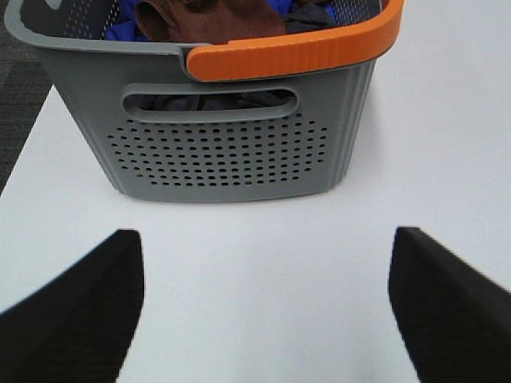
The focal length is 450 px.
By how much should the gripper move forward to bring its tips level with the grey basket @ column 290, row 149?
23.3 centimeters
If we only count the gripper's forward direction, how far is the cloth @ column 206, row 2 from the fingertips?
34.5 centimeters
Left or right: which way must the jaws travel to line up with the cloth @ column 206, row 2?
left
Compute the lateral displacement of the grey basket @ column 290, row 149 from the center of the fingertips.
right: 2.3 centimeters
